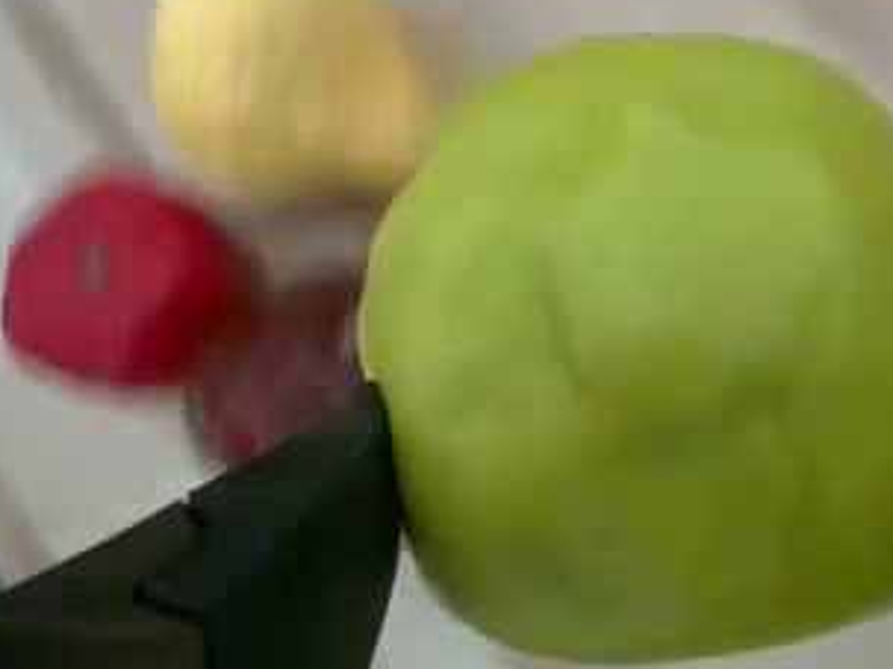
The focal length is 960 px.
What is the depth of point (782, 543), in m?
0.088
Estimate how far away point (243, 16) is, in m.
0.236
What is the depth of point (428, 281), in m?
0.093
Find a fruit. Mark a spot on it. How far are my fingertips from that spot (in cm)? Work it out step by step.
Where the fingertips would meet: at (672, 423), depth: about 10.9 cm
Fruit: at (676, 310), depth: about 8.3 cm
Forward = object depth - fingertip depth = 8.3 - 10.9 = -2.6 cm
Right of the fingertips: about -0.2 cm
Down from the fingertips: about -1.4 cm
Distance = sqrt(forward^2 + right^2 + down^2) = sqrt((-2.6)^2 + (-0.2)^2 + (-1.4)^2) = 3.0 cm
